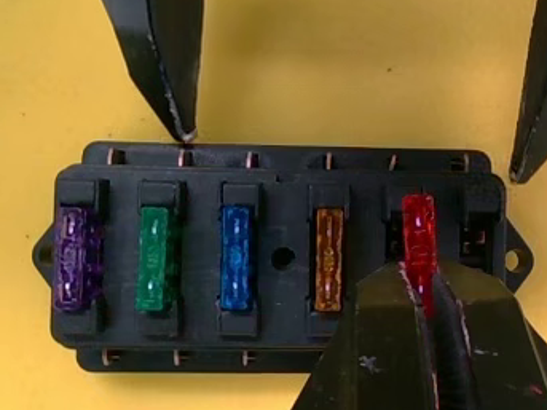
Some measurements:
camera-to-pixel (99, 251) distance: 13.1 centimetres
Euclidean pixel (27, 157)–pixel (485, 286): 11.5 centimetres
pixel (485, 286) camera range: 7.8 centimetres
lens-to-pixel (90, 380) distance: 14.7 centimetres
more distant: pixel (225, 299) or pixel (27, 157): pixel (27, 157)
